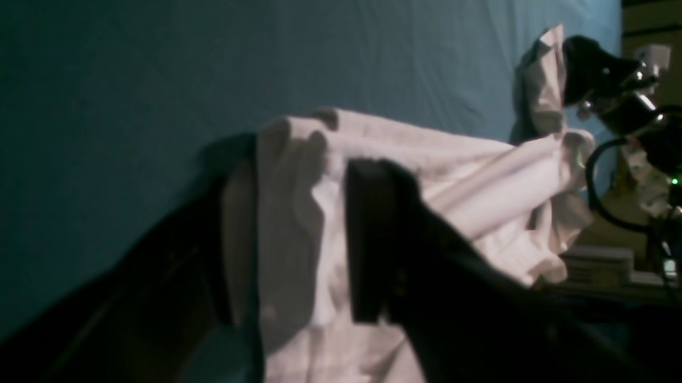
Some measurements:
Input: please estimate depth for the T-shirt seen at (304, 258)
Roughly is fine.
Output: 7 in
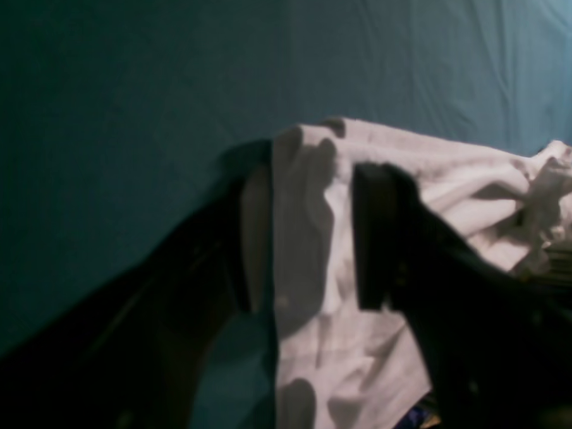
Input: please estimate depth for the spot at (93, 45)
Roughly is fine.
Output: 5 in
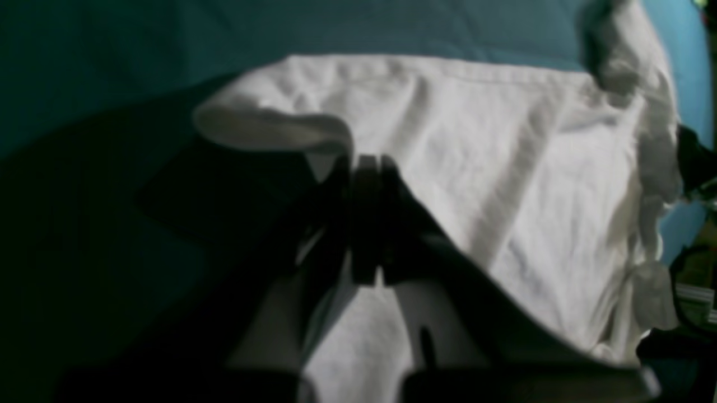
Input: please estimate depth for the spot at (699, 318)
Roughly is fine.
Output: 31 in
